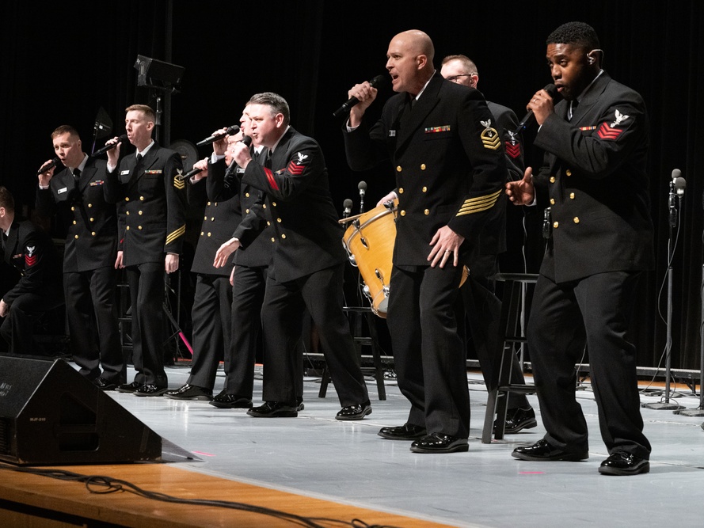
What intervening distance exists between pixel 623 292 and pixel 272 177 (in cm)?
288

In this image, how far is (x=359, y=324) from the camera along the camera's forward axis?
54.8 feet

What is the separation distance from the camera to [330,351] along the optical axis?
9.44 m

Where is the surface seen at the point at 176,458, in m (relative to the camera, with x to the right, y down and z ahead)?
(-0.53, 0.59, 6.33)

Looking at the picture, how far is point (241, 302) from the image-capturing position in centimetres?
1060

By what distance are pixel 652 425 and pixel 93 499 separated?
5.73 meters

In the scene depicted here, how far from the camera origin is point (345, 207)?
51.4 ft

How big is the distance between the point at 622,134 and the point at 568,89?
505mm

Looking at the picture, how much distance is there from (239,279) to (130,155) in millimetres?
1808

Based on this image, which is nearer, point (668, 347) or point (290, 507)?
point (290, 507)

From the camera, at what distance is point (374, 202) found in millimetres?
20049

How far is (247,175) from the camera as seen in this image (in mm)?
9169

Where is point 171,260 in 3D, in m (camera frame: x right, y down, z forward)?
(-1.00, -0.02, 11.56)

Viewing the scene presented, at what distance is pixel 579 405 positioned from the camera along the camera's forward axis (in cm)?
719

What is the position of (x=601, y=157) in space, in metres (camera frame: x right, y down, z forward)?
(0.77, -0.33, 6.40)

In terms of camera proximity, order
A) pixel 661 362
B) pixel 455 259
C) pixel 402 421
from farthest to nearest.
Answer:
pixel 661 362 → pixel 402 421 → pixel 455 259

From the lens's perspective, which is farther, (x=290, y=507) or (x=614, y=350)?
(x=614, y=350)

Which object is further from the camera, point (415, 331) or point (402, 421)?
point (402, 421)

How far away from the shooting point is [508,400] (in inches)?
360

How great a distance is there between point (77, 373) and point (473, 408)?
5.56 metres

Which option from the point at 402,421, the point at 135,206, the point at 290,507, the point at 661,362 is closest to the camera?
the point at 290,507

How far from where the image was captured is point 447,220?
756 cm

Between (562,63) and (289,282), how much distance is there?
3.14 meters
